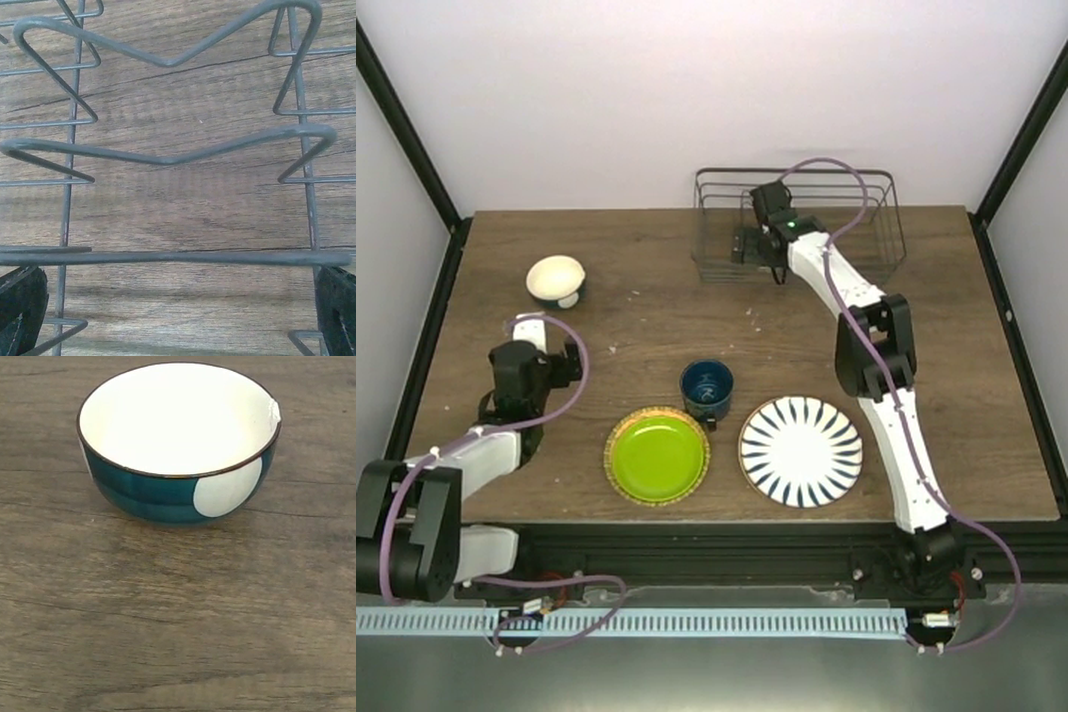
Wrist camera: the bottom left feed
hand-frame displacement to the bowl at x=179, y=438:
0.1 inches to the right / 0.5 inches up / 8.4 inches forward
